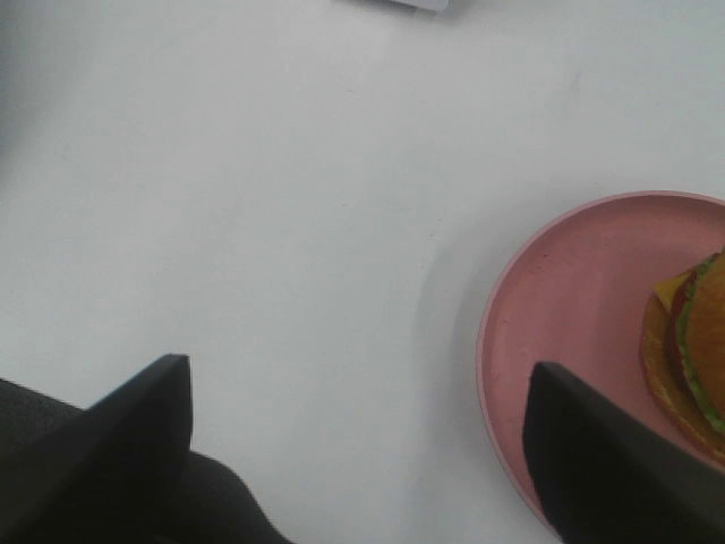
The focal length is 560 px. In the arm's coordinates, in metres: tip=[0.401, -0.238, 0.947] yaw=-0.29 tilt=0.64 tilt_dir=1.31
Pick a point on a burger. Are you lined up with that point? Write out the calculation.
Burger: pixel (691, 353)
Spot straight below the gripper: (371, 425)
Offset right in the image ≈ 0.137 m
Offset up in the image ≈ 0.031 m
Image right, in the arm's axes = (cos(yaw), sin(yaw)) = (cos(-0.29), sin(-0.29)) = (0.958, -0.286)
Image up, in the arm's axes = (-sin(yaw), cos(yaw)) = (0.286, 0.958)
Move = offset right × image right + offset up × image up = 0.137 × (0.958, -0.286) + 0.031 × (0.286, 0.958) = (0.140, -0.009) m
Target = tip + move = (0.401, -0.238) + (0.140, -0.009) = (0.541, -0.247) m
Distance to move = √(0.140² + (-0.009)²) = 0.140 m
Lined up (within 0.02 m)? 0.140 ≥ 0.02, so no
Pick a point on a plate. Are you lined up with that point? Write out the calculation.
Plate: pixel (566, 306)
Spot straight below the gripper: (371, 425)
Offset right in the image ≈ 0.105 m
Offset up in the image ≈ 0.061 m
Image right, in the arm's axes = (cos(yaw), sin(yaw)) = (cos(-0.29), sin(-0.29)) = (0.958, -0.286)
Image up, in the arm's axes = (-sin(yaw), cos(yaw)) = (0.286, 0.958)
Move = offset right × image right + offset up × image up = 0.105 × (0.958, -0.286) + 0.061 × (0.286, 0.958) = (0.118, 0.028) m
Target = tip + move = (0.401, -0.238) + (0.118, 0.028) = (0.519, -0.210) m
Distance to move = √(0.118² + 0.028²) = 0.121 m
Lined up (within 0.02 m)? 0.121 ≥ 0.02, so no
